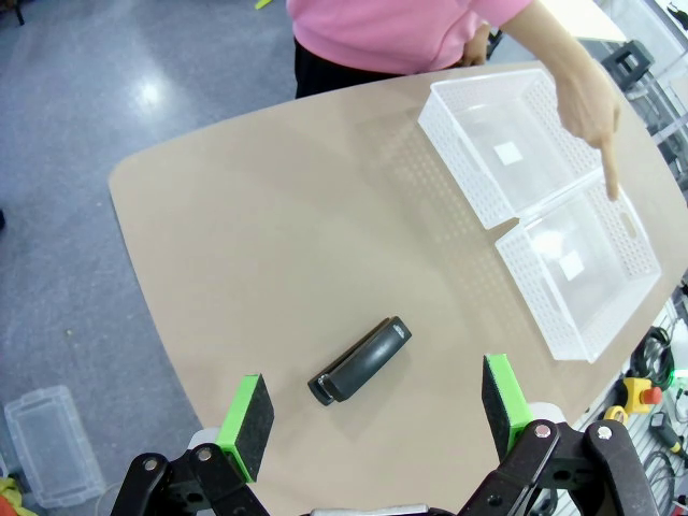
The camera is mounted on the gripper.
Which sits in front relative to the camera, pixel x=182, y=423 or pixel x=74, y=80? pixel x=182, y=423
Which sits in front relative to the camera, pixel x=413, y=454 or pixel x=273, y=54? pixel x=413, y=454
Which sits in front relative to the camera, pixel x=281, y=238 or pixel x=355, y=131? pixel x=281, y=238
Is the gap between the camera and pixel x=368, y=416 smaller than 0.6m? yes
Between pixel x=273, y=54 and pixel x=281, y=238, what's the distance? 1.587m
what is distance between pixel x=413, y=454 and pixel x=74, y=80 1.991m
